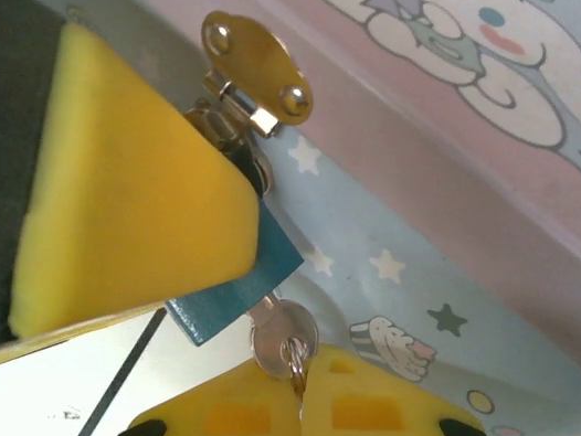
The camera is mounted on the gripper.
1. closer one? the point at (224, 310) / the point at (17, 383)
The point at (224, 310).
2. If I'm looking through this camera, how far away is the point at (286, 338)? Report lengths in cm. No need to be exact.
Roughly 8 cm.
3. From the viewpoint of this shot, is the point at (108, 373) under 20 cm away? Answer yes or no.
Yes.
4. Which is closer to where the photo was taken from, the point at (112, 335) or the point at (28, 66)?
The point at (28, 66).
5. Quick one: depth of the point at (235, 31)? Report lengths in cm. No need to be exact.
Roughly 7 cm.
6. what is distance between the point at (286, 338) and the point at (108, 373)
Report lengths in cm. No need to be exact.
Roughly 11 cm.
